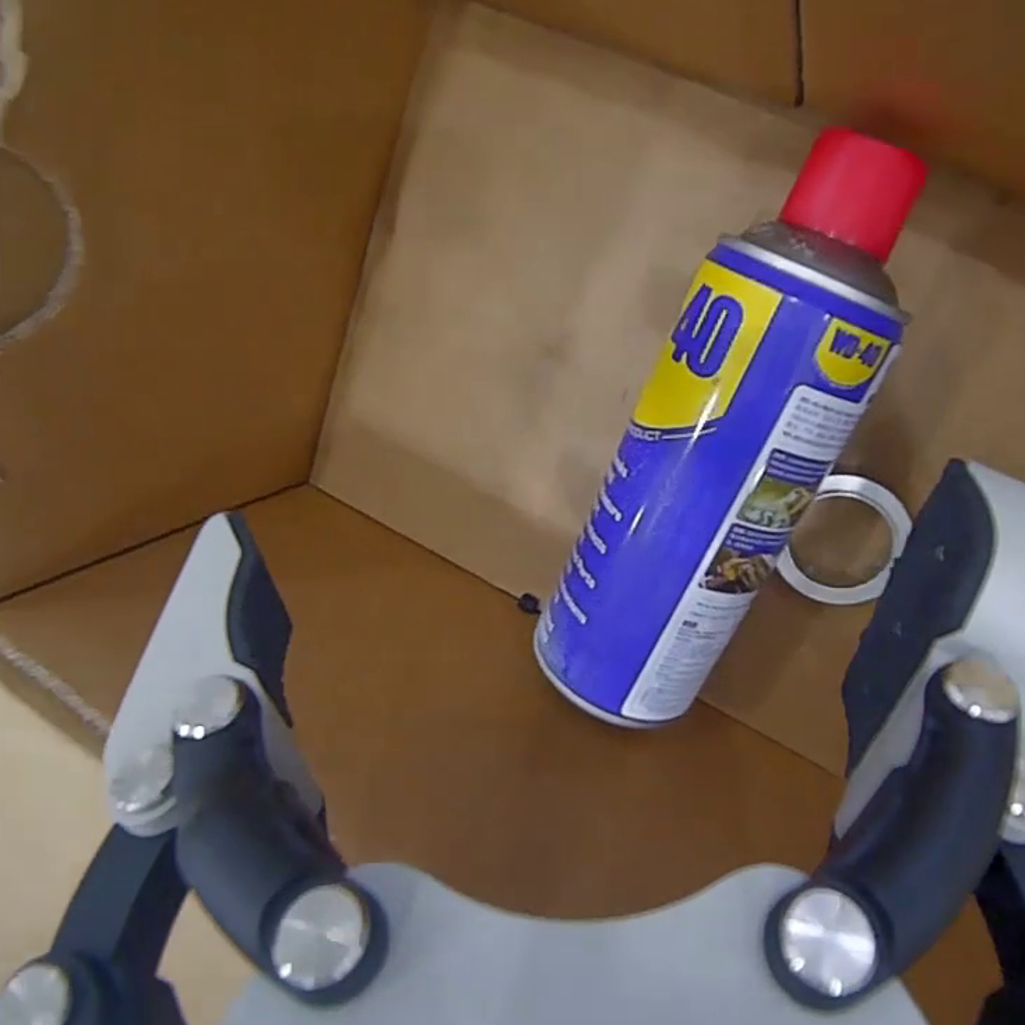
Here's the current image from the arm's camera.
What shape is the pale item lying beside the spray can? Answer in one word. Ring
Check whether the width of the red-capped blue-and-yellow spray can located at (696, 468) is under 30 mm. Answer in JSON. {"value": false}
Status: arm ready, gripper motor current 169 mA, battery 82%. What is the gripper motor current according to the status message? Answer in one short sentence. The gripper motor current is 169 mA.
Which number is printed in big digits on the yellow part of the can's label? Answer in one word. 40
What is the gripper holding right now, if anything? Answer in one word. Nothing
